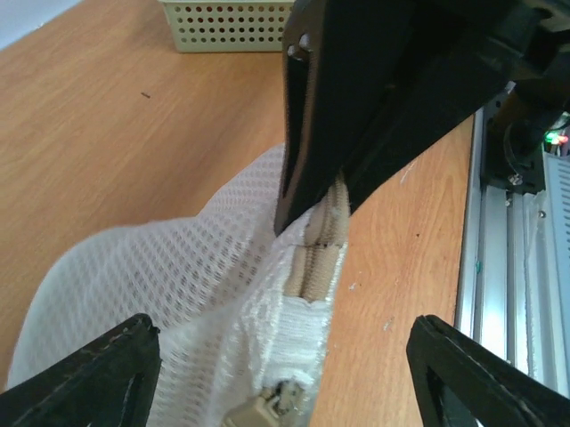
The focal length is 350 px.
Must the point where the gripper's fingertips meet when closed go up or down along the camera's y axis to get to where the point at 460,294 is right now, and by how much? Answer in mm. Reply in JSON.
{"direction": "down", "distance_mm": 48}

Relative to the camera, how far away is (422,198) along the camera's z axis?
40.2cm

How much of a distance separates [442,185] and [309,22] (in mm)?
380

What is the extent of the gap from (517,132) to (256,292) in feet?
1.518

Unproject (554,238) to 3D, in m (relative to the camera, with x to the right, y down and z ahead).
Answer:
(0.299, 0.031, 0.379)

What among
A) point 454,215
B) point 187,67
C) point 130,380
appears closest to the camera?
point 130,380

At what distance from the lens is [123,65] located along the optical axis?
530mm

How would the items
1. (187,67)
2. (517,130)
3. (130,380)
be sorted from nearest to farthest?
(130,380) < (517,130) < (187,67)

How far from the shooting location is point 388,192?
40.6cm

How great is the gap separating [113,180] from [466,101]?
1.293 feet

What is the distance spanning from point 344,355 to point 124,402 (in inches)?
9.70

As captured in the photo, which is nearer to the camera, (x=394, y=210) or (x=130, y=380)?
(x=130, y=380)

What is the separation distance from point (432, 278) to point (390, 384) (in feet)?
0.371

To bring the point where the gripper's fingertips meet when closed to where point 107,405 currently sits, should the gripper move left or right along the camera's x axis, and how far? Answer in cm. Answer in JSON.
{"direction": "left", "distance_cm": 4.0}

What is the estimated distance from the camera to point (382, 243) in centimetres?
36.5

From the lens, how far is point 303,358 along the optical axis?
0.325 feet

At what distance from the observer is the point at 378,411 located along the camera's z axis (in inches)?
10.79

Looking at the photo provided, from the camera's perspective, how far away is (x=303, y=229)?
0.109 metres

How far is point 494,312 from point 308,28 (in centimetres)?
34.1

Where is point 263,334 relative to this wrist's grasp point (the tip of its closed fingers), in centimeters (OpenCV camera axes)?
(-0.6, 0.1, 0.3)

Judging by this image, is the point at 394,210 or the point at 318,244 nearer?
the point at 318,244

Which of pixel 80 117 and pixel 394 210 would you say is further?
pixel 80 117

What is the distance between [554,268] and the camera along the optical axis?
35.8 cm

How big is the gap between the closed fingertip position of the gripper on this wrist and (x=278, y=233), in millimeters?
36

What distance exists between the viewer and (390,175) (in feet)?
0.337

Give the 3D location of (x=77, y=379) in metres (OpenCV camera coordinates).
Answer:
(-0.038, 0.031, 0.064)

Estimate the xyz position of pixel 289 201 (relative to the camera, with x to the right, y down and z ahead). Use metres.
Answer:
(0.002, -0.003, 0.109)
